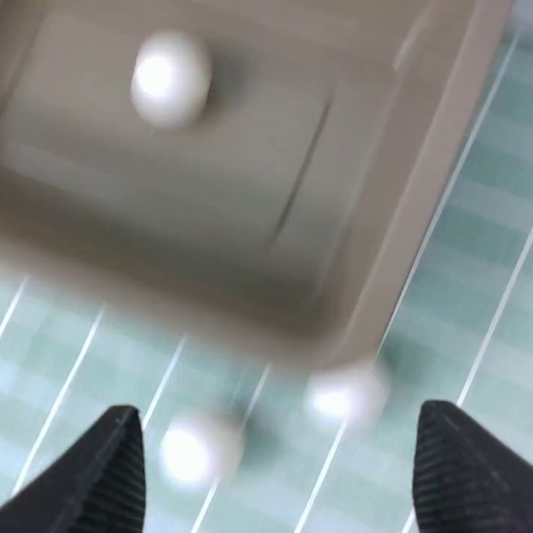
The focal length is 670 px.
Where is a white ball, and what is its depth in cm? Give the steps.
Pixel: (172, 64)
Endpoints: (161, 128), (181, 32)
Size in the image = √((181 − 161)² + (128 − 32)²) = 98 px
Actual size ≈ 5.1 cm
Distance = focal length × actual size / size in the image = 670 × 5.1 / 98 = 34.9 cm
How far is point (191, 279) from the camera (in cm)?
35.8
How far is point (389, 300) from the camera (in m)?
0.26
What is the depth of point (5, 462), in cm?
35.6
